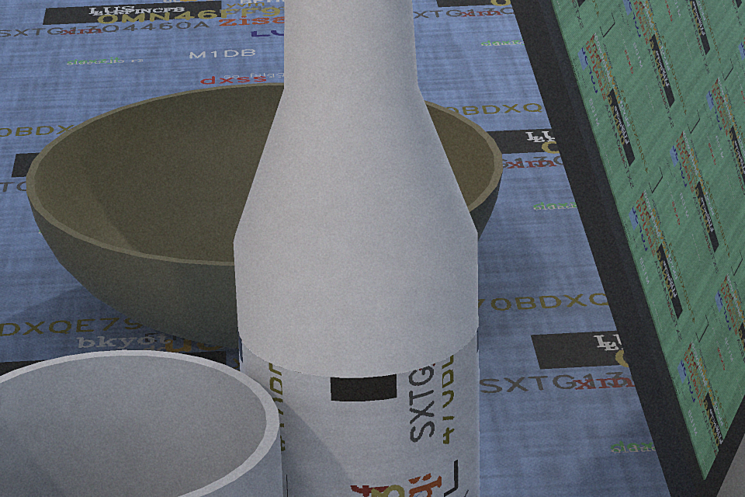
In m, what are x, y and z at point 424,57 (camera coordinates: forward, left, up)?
(1.091, -0.025, 0.090)

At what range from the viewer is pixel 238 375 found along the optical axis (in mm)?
562

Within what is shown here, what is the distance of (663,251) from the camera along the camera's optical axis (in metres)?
0.688

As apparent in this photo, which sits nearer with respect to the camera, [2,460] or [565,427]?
[2,460]

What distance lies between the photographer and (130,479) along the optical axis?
23.14 inches

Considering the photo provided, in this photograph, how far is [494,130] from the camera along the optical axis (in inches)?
39.53

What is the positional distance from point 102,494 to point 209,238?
308 millimetres

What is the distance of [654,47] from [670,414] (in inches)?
4.66

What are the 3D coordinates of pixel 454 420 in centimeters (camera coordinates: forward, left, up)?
(56.6, -2.0, -4.2)

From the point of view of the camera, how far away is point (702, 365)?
703 millimetres

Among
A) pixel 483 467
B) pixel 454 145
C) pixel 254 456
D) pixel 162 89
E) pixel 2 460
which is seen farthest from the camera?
pixel 162 89

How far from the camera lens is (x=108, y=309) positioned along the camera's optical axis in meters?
0.851

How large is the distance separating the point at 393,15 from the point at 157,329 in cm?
29.3

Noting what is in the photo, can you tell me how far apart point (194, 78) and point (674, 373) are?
1.459 feet

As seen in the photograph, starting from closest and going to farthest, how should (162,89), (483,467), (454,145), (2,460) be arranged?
(2,460) → (483,467) → (454,145) → (162,89)

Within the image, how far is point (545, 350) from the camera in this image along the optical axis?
2.662 feet

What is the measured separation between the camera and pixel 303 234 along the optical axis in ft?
1.775

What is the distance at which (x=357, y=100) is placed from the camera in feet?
1.755

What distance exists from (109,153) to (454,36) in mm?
282

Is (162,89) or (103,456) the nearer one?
(103,456)

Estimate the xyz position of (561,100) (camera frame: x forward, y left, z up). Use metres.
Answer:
(0.643, -0.053, 0.041)

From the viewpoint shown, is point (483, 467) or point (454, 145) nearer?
point (483, 467)

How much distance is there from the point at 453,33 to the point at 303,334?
59.0 centimetres
